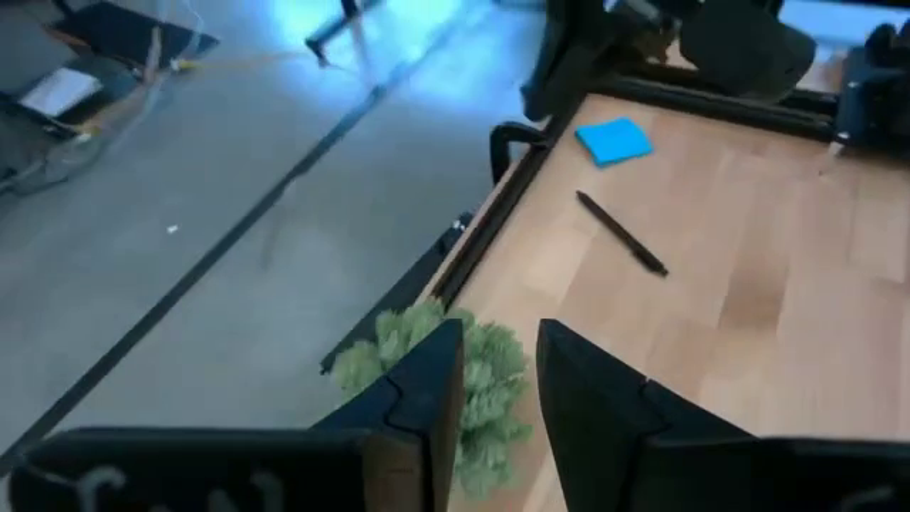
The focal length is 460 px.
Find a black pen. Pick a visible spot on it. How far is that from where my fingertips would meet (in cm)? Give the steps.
Where the fingertips would meet: at (501, 341), depth: about 11.0 cm
Black pen: at (643, 255), depth: about 48.4 cm
Ahead = object depth - fingertip depth = 48.4 - 11.0 = 37.4 cm
Right of the fingertips: about 18.4 cm
Down from the fingertips: about -2.5 cm
Distance = sqrt(ahead^2 + right^2 + down^2) = sqrt(37.4^2 + 18.4^2 + (-2.5)^2) = 41.8 cm
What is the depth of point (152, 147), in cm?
209.2
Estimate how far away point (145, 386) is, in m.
1.383
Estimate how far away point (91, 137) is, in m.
2.191
